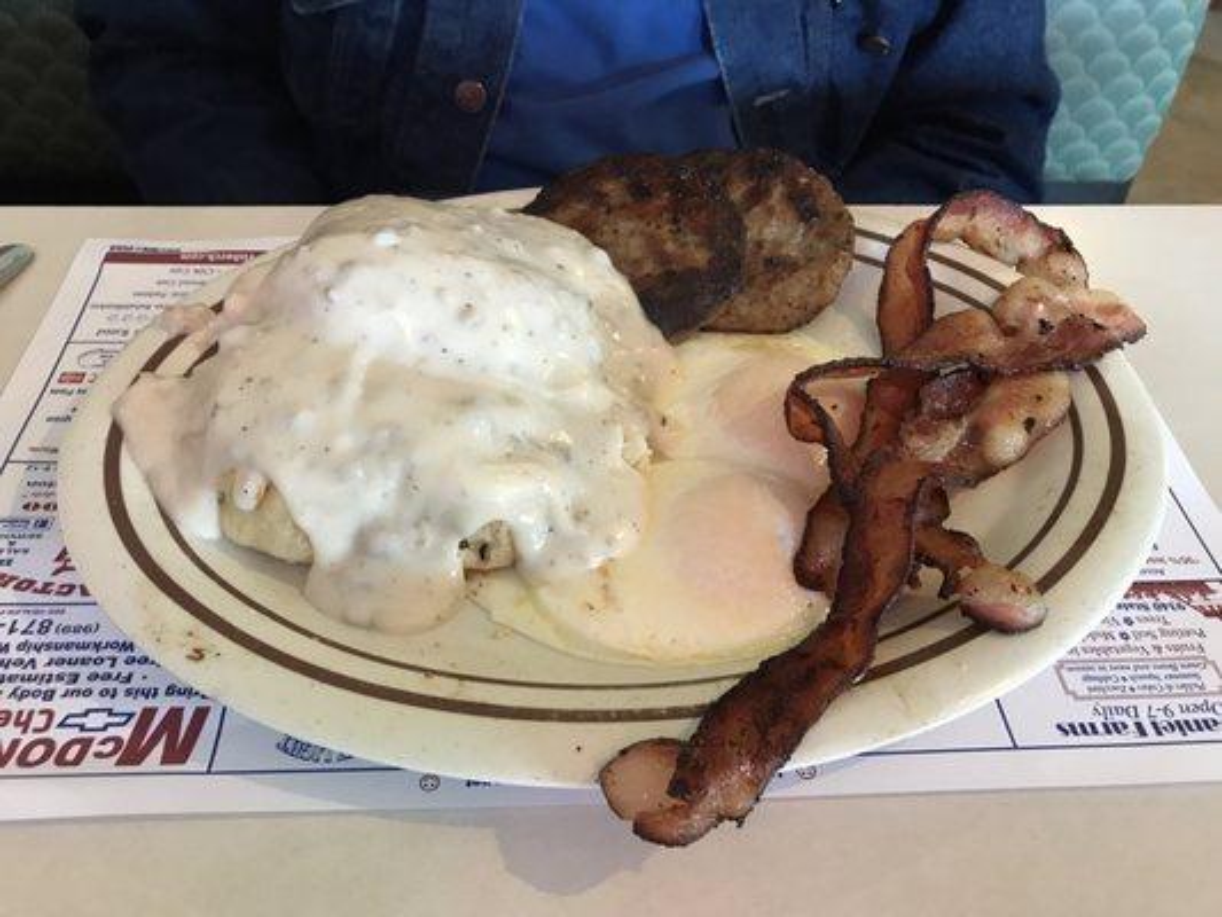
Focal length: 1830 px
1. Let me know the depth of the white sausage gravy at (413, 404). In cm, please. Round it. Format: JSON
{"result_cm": 50}
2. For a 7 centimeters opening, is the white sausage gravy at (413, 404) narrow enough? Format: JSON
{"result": false}
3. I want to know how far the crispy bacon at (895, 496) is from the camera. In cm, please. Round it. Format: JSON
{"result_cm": 49}
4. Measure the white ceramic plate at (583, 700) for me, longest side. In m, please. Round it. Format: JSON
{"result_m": 0.26}
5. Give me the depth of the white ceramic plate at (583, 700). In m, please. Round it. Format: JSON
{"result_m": 0.45}
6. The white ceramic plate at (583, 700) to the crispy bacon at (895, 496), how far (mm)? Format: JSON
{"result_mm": 104}
